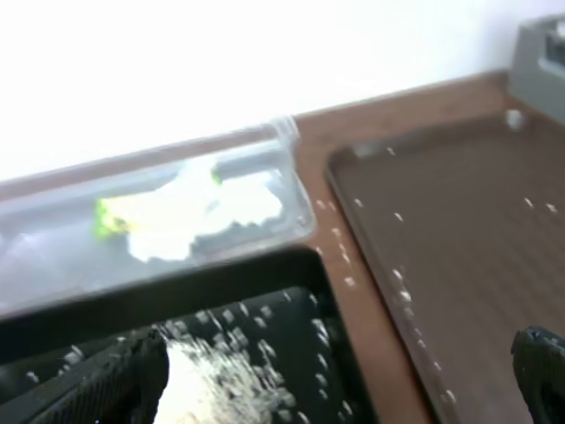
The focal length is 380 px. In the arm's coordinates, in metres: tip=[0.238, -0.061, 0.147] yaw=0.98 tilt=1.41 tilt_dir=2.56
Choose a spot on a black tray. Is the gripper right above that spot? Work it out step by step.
Black tray: at (12, 346)
Where the gripper would land: below the picture
Error right in the picture: about -0.251 m
Error up in the picture: about 0.110 m
Picture right, in the arm's axes = (cos(yaw), sin(yaw)) = (cos(0.98), sin(0.98)) = (0.557, 0.830)
Picture up, in the arm's axes = (-sin(yaw), cos(yaw)) = (-0.830, 0.557)
Move = error right * picture right + error up * picture up = -0.251 * (0.557, 0.830) + 0.110 * (-0.830, 0.557) = (-0.231, -0.147) m
New position = tip + move = (0.238, -0.061) + (-0.231, -0.147) = (0.007, -0.208) m
Distance to move = sqrt((-0.231)^2 + (-0.147)^2) = 0.274 m
Lined up (within 0.02 m)? 0.274 >= 0.02, so no
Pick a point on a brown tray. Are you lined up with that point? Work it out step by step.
Brown tray: at (522, 231)
Where the gripper would land: below the picture
Error right in the picture: about 0.155 m
Error up in the picture: about 0.212 m
Picture right, in the arm's axes = (cos(yaw), sin(yaw)) = (cos(0.98), sin(0.98)) = (0.557, 0.830)
Picture up, in the arm's axes = (-sin(yaw), cos(yaw)) = (-0.830, 0.557)
Move = error right * picture right + error up * picture up = 0.155 * (0.557, 0.830) + 0.212 * (-0.830, 0.557) = (-0.090, 0.247) m
New position = tip + move = (0.238, -0.061) + (-0.090, 0.247) = (0.148, 0.186) m
Distance to move = sqrt((-0.090)^2 + 0.247^2) = 0.263 m
Lined up (within 0.02 m)? 0.263 >= 0.02, so no
